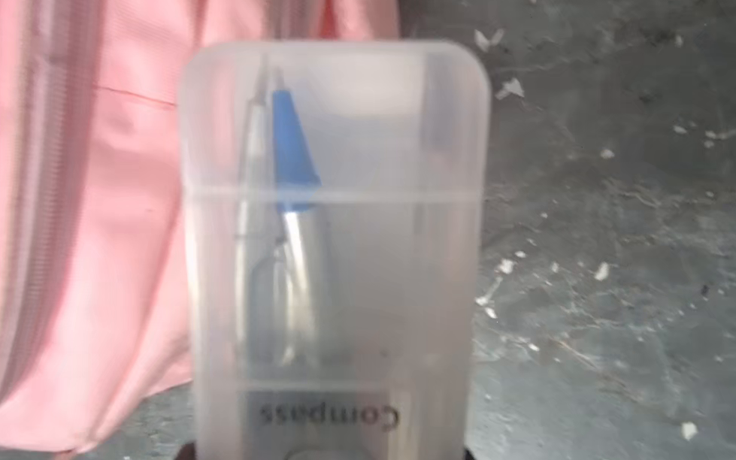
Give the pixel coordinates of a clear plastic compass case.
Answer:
[338,237]

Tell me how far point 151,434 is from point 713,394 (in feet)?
0.878

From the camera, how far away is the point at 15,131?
0.141m

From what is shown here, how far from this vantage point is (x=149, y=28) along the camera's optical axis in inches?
5.95

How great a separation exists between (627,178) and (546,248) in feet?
0.135

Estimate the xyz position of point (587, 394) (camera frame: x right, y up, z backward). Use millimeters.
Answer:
(89, -62, -221)

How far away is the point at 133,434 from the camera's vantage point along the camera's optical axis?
289 millimetres

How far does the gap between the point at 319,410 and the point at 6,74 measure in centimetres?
13.8

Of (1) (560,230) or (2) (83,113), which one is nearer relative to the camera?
(2) (83,113)

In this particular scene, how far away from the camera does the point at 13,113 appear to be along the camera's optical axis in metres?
0.140

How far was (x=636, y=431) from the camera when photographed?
0.217 metres

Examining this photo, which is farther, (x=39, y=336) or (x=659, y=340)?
(x=659, y=340)

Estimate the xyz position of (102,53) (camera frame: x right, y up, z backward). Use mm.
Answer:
(-84, 52, -150)

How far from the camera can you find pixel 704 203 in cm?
20.6

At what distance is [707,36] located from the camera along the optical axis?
0.203m

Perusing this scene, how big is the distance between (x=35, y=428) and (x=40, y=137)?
10.7 cm

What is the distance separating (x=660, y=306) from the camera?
0.212 m

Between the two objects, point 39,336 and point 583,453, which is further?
point 583,453
